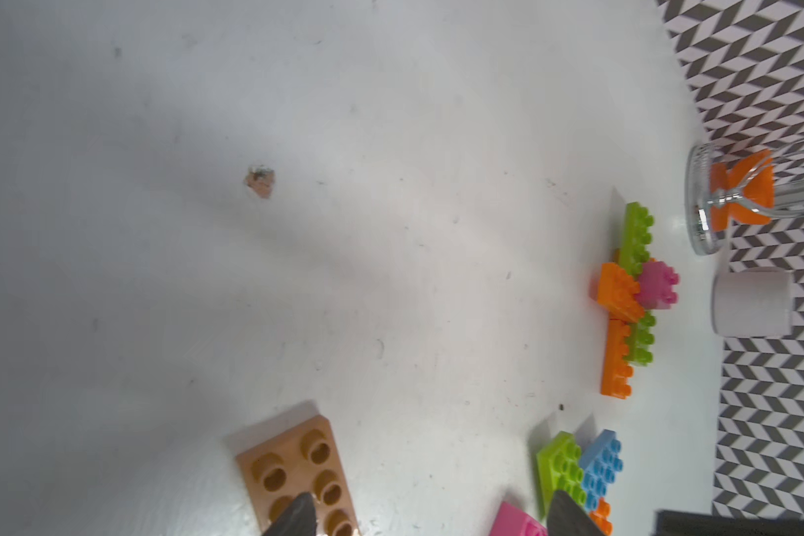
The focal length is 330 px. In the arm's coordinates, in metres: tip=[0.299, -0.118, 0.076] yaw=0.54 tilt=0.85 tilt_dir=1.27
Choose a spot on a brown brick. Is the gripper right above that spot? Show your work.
Brown brick: at (292, 465)
Where the gripper would land: (337, 451)
Error right in the image ≈ -0.017 m
Error up in the image ≈ -0.001 m
Image right, in the arm's axes = (cos(yaw), sin(yaw)) = (cos(0.54), sin(0.54)) = (0.858, 0.514)
Image up, in the arm's axes = (-sin(yaw), cos(yaw)) = (-0.514, 0.858)
Move = error right × image right + error up × image up = -0.017 × (0.858, 0.514) + (-0.001) × (-0.514, 0.858) = (-0.014, -0.010) m
Goal = tip + move = (0.299, -0.118) + (-0.014, -0.010) = (0.285, -0.128) m
Length of the move = √((-0.014)² + (-0.010)²) = 0.017 m
Lined up (within 0.02 m)? 0.017 < 0.02, so yes
